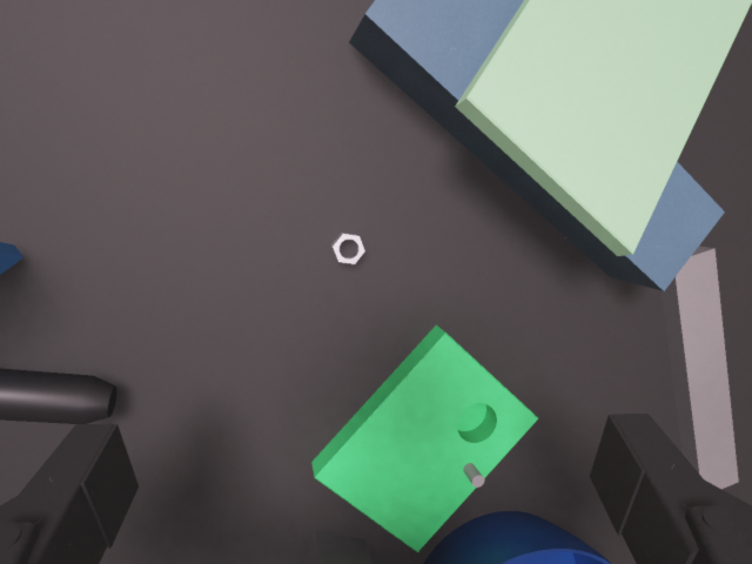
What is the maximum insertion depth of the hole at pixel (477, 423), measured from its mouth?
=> 0.9 centimeters
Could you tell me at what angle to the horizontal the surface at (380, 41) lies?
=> 90°
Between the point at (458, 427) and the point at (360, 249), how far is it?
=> 8.2 centimeters
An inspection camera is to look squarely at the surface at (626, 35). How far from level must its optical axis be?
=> 73°
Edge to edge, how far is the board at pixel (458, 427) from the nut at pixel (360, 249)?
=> 4.0 centimeters
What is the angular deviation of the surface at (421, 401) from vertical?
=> 90°
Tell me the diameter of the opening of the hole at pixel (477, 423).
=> 1.6 centimeters
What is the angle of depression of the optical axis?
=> 74°
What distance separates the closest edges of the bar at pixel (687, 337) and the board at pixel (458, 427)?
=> 6.8 centimeters
